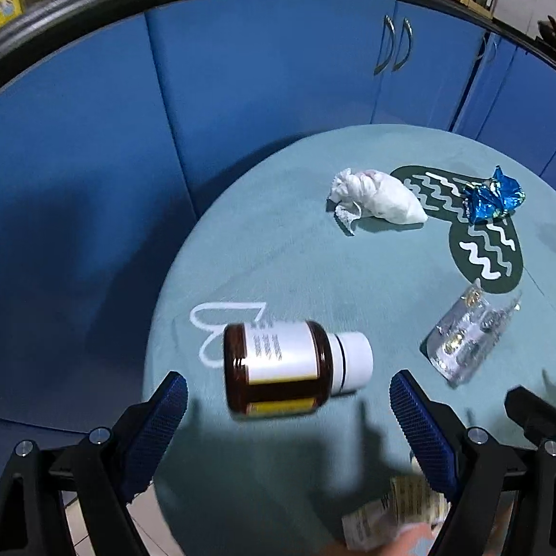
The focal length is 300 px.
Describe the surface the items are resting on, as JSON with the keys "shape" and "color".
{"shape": "round", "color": "pale blue-green"}
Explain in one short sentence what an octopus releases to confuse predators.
An octopus releases a cloud of dark ink.
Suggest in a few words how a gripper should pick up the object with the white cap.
Grip gently across its body
please estimate depth for the blister pack @ (471, 333)
Roughly is fine. Tell me briefly.
Maybe 157 mm.
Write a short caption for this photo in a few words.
Gripper approaching a bottle among litter
